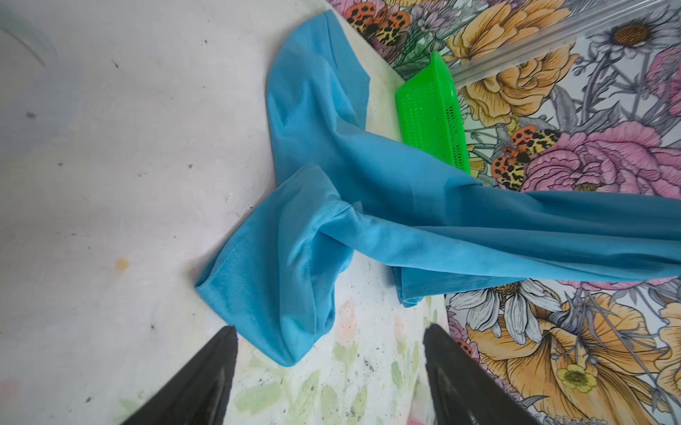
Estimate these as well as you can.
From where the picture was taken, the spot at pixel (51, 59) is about 4.8 inches away.
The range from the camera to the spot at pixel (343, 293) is 11.4 inches.
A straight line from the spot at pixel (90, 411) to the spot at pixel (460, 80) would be 33.0 inches long.
